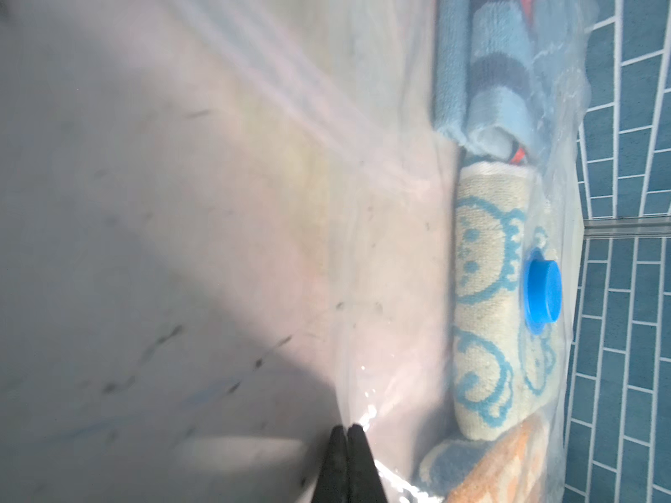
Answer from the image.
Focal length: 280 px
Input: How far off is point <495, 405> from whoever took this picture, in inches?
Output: About 5.6 inches
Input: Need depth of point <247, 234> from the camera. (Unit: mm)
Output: About 70 millimetres
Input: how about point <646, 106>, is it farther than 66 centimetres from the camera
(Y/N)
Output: N
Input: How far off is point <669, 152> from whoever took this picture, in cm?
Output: About 43.3 centimetres
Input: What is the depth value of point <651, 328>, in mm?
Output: About 552 millimetres
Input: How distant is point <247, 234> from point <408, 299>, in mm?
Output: About 78 millimetres
